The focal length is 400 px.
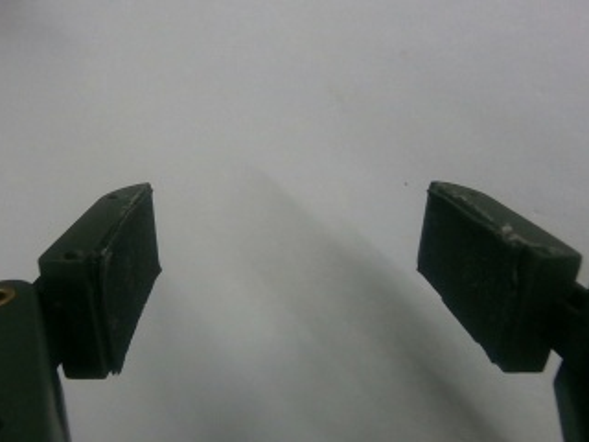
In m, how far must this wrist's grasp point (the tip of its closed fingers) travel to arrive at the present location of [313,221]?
0.030

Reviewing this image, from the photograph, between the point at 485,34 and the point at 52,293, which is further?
the point at 485,34

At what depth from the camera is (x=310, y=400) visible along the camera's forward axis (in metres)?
0.118

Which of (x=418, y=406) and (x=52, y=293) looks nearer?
(x=52, y=293)

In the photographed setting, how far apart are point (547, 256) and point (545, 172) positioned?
0.263ft

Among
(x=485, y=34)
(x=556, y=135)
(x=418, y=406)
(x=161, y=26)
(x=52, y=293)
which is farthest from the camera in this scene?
(x=161, y=26)

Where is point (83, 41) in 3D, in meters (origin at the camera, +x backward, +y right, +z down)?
(-0.202, -0.112, -0.095)

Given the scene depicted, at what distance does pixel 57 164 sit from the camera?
0.170m

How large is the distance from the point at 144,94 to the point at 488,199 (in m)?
0.152

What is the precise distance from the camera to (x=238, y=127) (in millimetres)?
163

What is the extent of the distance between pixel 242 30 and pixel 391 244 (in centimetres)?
12.4

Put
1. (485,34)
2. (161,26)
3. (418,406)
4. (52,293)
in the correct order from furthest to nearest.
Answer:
(161,26) > (485,34) > (418,406) > (52,293)

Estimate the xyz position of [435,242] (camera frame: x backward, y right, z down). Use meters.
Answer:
(-0.097, 0.033, 0.005)

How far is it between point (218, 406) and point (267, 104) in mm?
115

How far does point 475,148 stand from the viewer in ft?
0.473

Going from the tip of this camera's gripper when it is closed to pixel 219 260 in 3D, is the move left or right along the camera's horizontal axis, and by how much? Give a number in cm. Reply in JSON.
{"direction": "left", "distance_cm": 2.6}

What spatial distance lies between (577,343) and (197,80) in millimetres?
163

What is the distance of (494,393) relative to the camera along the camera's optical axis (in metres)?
0.113

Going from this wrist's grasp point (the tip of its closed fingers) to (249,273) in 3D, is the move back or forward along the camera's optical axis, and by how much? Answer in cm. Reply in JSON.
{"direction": "forward", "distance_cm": 2.4}

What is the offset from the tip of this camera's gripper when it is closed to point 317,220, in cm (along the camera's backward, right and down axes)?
(-2.9, 0.9, -0.7)

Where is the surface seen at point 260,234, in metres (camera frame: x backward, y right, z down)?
(-0.142, -0.012, 0.005)

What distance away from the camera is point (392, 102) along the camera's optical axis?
157 millimetres

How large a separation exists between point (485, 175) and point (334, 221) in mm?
53

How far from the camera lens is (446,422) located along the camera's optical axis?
111 mm

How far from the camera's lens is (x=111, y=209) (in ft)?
0.272

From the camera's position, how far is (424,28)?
0.556 feet

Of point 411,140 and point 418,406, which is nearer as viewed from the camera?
point 418,406
